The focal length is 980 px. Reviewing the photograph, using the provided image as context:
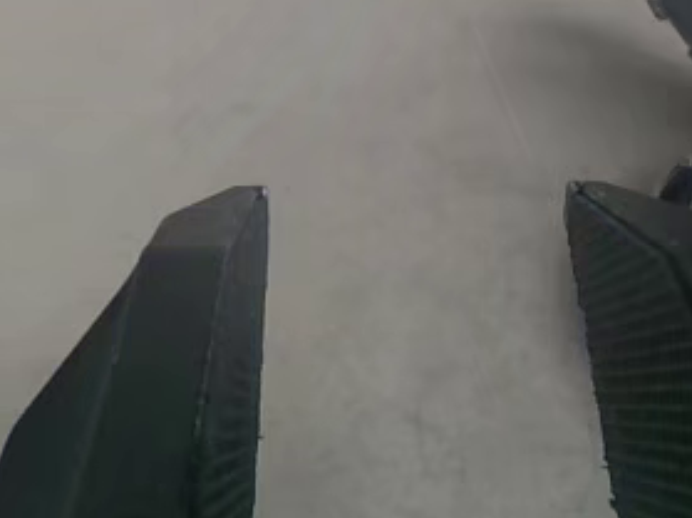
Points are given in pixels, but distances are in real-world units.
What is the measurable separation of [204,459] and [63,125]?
169mm

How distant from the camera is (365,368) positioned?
7.39 inches

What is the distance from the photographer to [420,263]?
204 mm

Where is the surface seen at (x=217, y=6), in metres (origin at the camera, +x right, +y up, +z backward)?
(-0.034, 0.067, -0.252)

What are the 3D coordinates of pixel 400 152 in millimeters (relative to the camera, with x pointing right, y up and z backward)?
(12, 25, -223)

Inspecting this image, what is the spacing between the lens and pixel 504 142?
22.7cm

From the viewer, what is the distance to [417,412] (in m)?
0.182

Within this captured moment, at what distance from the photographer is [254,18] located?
24.9 centimetres

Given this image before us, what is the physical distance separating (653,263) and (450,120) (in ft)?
0.500

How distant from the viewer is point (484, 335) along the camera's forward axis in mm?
194

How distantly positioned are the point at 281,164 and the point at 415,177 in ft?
0.098

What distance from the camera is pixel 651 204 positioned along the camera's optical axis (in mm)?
93

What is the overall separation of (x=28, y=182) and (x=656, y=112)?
148 mm

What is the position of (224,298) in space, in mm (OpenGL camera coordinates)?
(-10, -3, -78)

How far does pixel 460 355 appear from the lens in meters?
0.190

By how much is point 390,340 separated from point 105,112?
0.088 meters

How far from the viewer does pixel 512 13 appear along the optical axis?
25.6cm
